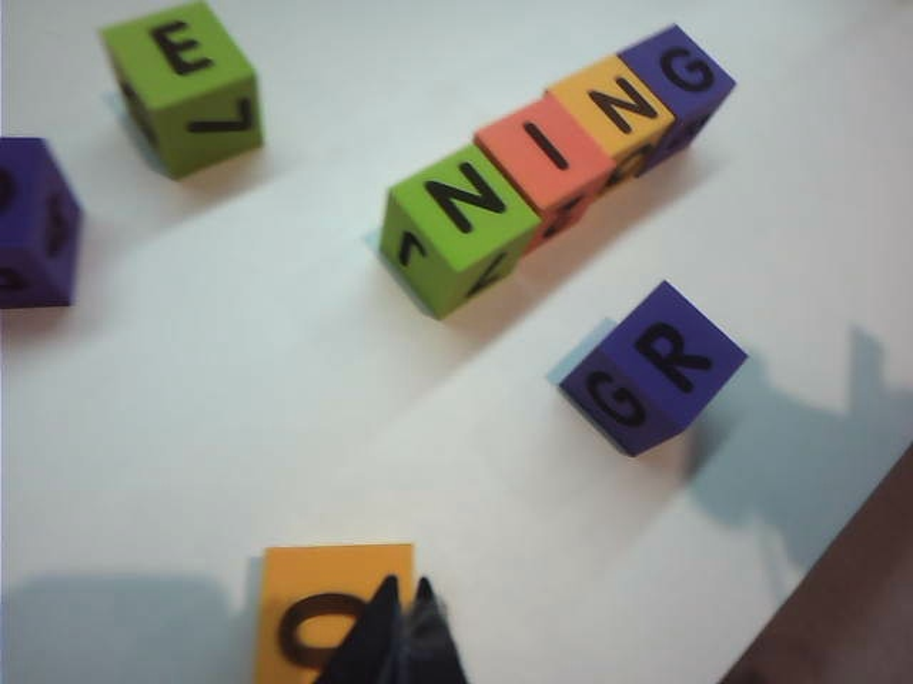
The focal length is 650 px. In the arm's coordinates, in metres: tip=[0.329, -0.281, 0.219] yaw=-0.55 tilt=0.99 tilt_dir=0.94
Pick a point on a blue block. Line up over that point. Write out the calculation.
Blue block: pixel (651, 376)
Where the gripper would land: (377, 649)
Error right in the image ≈ 0.104 m
Error up in the image ≈ 0.105 m
Image right, in the arm's axes = (cos(yaw), sin(yaw)) = (cos(-0.55), sin(-0.55)) = (0.853, -0.523)
Image up, in the arm's axes = (-sin(yaw), cos(yaw)) = (0.523, 0.853)
Move = error right × image right + error up × image up = 0.104 × (0.853, -0.523) + 0.105 × (0.523, 0.853) = (0.144, 0.035) m
Goal = tip + move = (0.329, -0.281) + (0.144, 0.035) = (0.473, -0.246) m
Length of the move = √(0.144² + 0.035²) = 0.148 m
Lined up before the move (within 0.02 m)? 0.148 ≥ 0.02, so no
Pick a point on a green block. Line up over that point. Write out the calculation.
Green block: pixel (458, 224)
Where the gripper would land: (377, 649)
Error right in the image ≈ 0.020 m
Error up in the image ≈ 0.167 m
Image right, in the arm's axes = (cos(yaw), sin(yaw)) = (cos(-0.55), sin(-0.55)) = (0.853, -0.523)
Image up, in the arm's axes = (-sin(yaw), cos(yaw)) = (0.523, 0.853)
Move = error right × image right + error up × image up = 0.020 × (0.853, -0.523) + 0.167 × (0.523, 0.853) = (0.104, 0.132) m
Goal = tip + move = (0.329, -0.281) + (0.104, 0.132) = (0.433, -0.149) m
Length of the move = √(0.104² + 0.132²) = 0.168 m
Lined up before the move (within 0.02 m)? 0.168 ≥ 0.02, so no
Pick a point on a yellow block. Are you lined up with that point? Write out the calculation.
Yellow block: pixel (607, 99)
Where the gripper would land: (377, 649)
Error right in the image ≈ 0.093 m
Error up in the image ≈ 0.256 m
Image right, in the arm's axes = (cos(yaw), sin(yaw)) = (cos(-0.55), sin(-0.55)) = (0.853, -0.523)
Image up, in the arm's axes = (-sin(yaw), cos(yaw)) = (0.523, 0.853)
Move = error right × image right + error up × image up = 0.093 × (0.853, -0.523) + 0.256 × (0.523, 0.853) = (0.213, 0.170) m
Goal = tip + move = (0.329, -0.281) + (0.213, 0.170) = (0.542, -0.111) m
Length of the move = √(0.213² + 0.170²) = 0.273 m
Lined up (within 0.02 m)? 0.273 ≥ 0.02, so no
